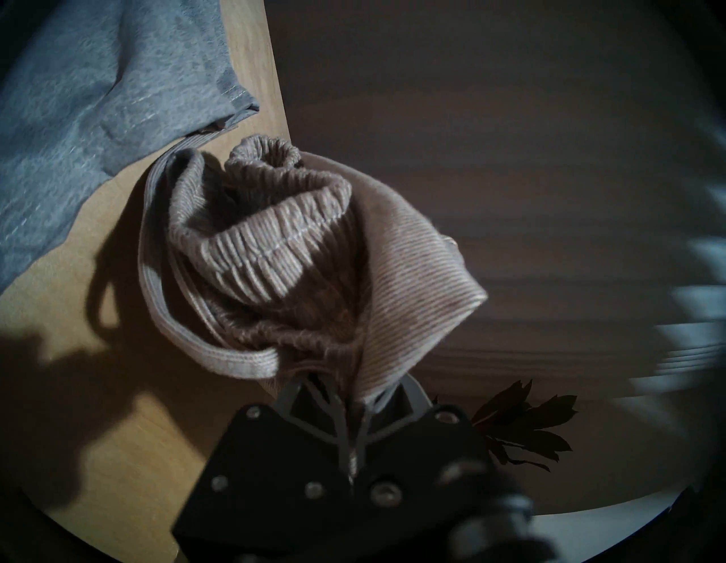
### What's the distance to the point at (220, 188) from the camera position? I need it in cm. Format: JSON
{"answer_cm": 12.8}

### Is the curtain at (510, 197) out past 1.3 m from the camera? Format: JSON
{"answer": false}

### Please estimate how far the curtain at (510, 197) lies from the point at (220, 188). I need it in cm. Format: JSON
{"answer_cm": 81.8}

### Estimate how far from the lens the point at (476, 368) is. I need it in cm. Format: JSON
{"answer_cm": 120.5}

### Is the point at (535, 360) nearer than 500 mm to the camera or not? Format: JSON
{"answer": false}

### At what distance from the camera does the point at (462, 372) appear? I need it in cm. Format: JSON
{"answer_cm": 124.4}

